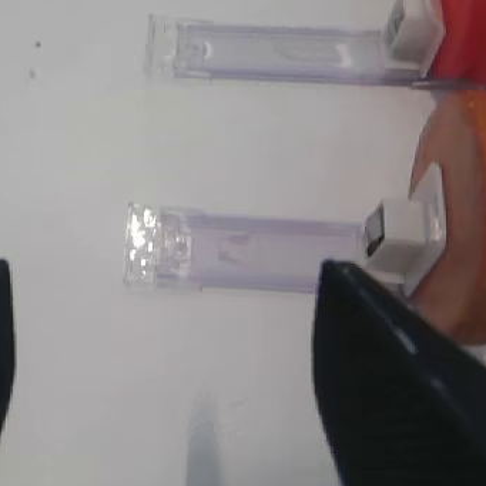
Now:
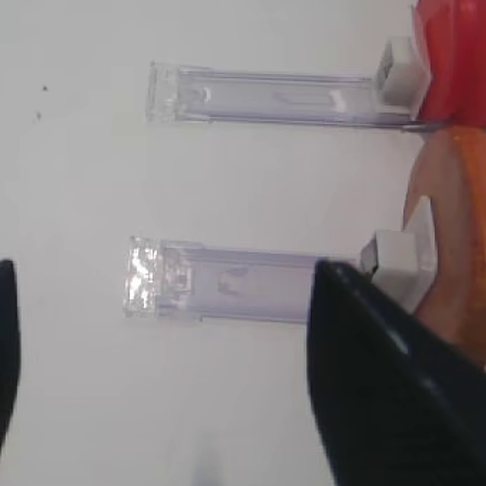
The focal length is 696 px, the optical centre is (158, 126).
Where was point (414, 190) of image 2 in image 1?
[423, 156]
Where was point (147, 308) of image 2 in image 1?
[146, 278]
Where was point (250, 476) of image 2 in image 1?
[250, 447]
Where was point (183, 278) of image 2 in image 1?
[182, 246]
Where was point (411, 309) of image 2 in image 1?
[418, 283]
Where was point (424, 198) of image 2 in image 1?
[433, 166]
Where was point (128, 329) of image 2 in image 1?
[127, 299]
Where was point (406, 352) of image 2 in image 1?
on the gripper
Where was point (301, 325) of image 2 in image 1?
[303, 293]
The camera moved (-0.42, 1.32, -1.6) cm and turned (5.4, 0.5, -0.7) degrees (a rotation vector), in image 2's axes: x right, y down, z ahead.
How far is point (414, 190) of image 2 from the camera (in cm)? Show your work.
Match in image 1: (423, 156)
Lens distortion: small
Corrected for the turn = (423, 156) rotated by (-5.4, -0.5, 0.7) degrees = (418, 225)
Shift in y = 225 - 190 = 35 px
Pixels from centre = 225 - 126 = 99 px
Depth = (focal length · move down - pixels from centre · move ahead) / shift = (696 · 1.32 - 99 · (-1.6)) / 35 = (918.72 - (-158.4)) / 35 = 1077.12 / 35 = 30.8 cm
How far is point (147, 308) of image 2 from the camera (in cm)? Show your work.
Match in image 1: (146, 278)
Lens distortion: small
Corrected for the turn = (146, 278) rotated by (-5.4, -0.5, 0.7) degrees = (137, 348)
Shift in y = 348 - 308 = 40 px
Pixels from centre = 348 - 126 = 222 px
Depth = (focal length · move down - pixels from centre · move ahead) / shift = (696 · 1.32 - 222 · (-1.6)) / 40 = (918.72 - (-355.2)) / 40 = 1273.92 / 40 = 31.8 cm
